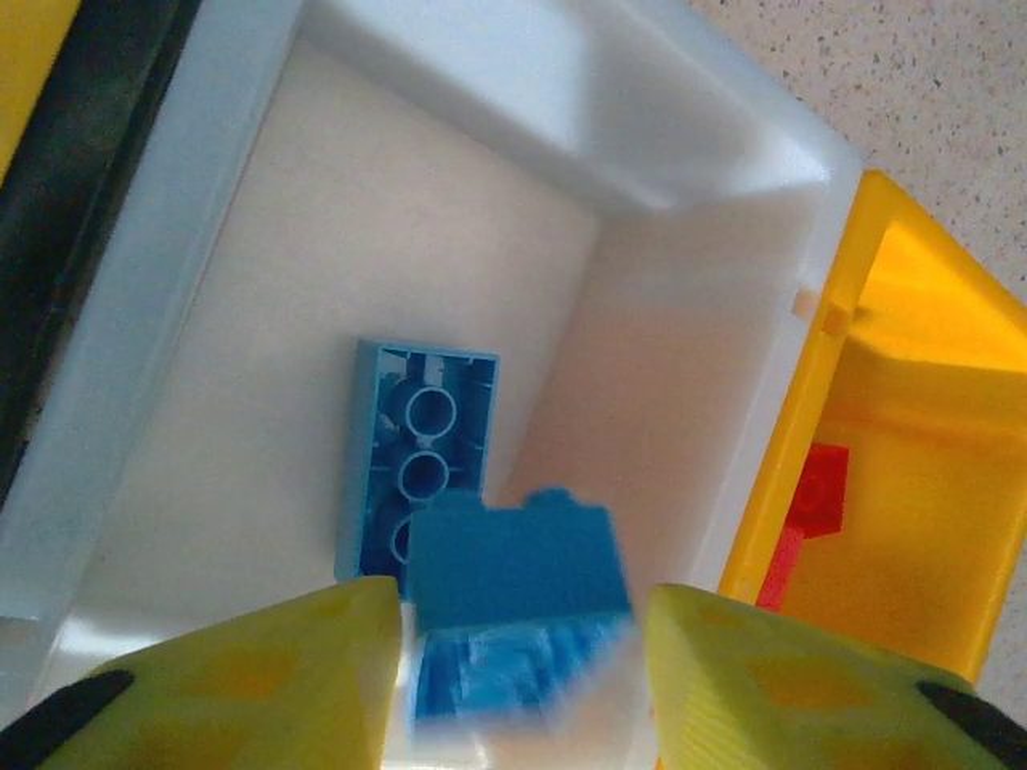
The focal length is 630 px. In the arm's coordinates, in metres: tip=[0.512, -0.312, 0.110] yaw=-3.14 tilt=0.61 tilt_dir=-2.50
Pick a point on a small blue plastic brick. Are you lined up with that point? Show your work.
Small blue plastic brick: at (514, 557)
Spot straight below the gripper: (521, 613)
Gap right in the image ≈ 0.001 m
Gap up in the image ≈ 0.008 m
Image right, in the arm's axes = (cos(yaw), sin(yaw)) = (cos(-3.14), sin(-3.14)) = (-1.000, -0.002)
Image up, in the arm's axes = (-sin(yaw), cos(yaw)) = (0.002, -1.000)
Move = gap right × image right + gap up × image up = 0.001 × (-1.000, -0.002) + 0.008 × (0.002, -1.000) = (-0.001, -0.008) m
New position = tip + move = (0.512, -0.312) + (-0.001, -0.008) = (0.511, -0.320) m
Length of the move = √((-0.001)² + (-0.008)²) = 0.008 m
Lined up (within 0.02 m)? 0.008 < 0.02, so yes
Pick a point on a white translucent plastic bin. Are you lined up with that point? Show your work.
White translucent plastic bin: at (483, 97)
Spot straight below the gripper: (521, 613)
Gap right in the image ≈ 0.028 m (measured in the arm's xy plane; from this camera angle, the point appears left of the landing spot)
Gap up in the image ≈ 0.098 m
Image right, in the arm's axes = (cos(yaw), sin(yaw)) = (cos(-3.14), sin(-3.14)) = (-1.000, -0.002)
Image up, in the arm's axes = (-sin(yaw), cos(yaw)) = (0.002, -1.000)
Move = gap right × image right + gap up × image up = 0.028 × (-1.000, -0.002) + 0.098 × (0.002, -1.000) = (-0.028, -0.098) m
New position = tip + move = (0.512, -0.312) + (-0.028, -0.098) = (0.484, -0.410) m
Length of the move = √((-0.028)² + (-0.098)²) = 0.102 m
Lined up (within 0.02 m)? 0.102 ≥ 0.02, so no
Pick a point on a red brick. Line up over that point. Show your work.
Red brick: at (819, 498)
Spot straight below the gripper: (521, 613)
Gap right in the image ≈ 0.156 m
Gap up in the image ≈ -0.022 m (measured in the arm's xy plane; from this camera angle, the point appears above the landing spot)
Image right, in the arm's axes = (cos(yaw), sin(yaw)) = (cos(-3.14), sin(-3.14)) = (-1.000, -0.002)
Image up, in the arm's axes = (-sin(yaw), cos(yaw)) = (0.002, -1.000)
Move = gap right × image right + gap up × image up = 0.156 × (-1.000, -0.002) + (-0.022) × (0.002, -1.000) = (-0.156, 0.022) m
New position = tip + move = (0.512, -0.312) + (-0.156, 0.022) = (0.356, -0.290) m
Length of the move = √((-0.156)² + 0.022²) = 0.158 m
Lined up to begin with (within 0.02 m)? 0.158 ≥ 0.02, so no
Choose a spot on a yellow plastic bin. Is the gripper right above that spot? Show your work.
Yellow plastic bin: at (899, 368)
Spot straight below the gripper: (521, 613)
Gap right in the image ≈ 0.180 m
Gap up in the image ≈ 0.025 m
Image right, in the arm's axes = (cos(yaw), sin(yaw)) = (cos(-3.14), sin(-3.14)) = (-1.000, -0.002)
Image up, in the arm's axes = (-sin(yaw), cos(yaw)) = (0.002, -1.000)
Move = gap right × image right + gap up × image up = 0.180 × (-1.000, -0.002) + 0.025 × (0.002, -1.000) = (-0.180, -0.025) m
New position = tip + move = (0.512, -0.312) + (-0.180, -0.025) = (0.332, -0.337) m
Length of the move = √((-0.180)² + (-0.025)²) = 0.182 m
Lined up (within 0.02 m)? 0.182 ≥ 0.02, so no
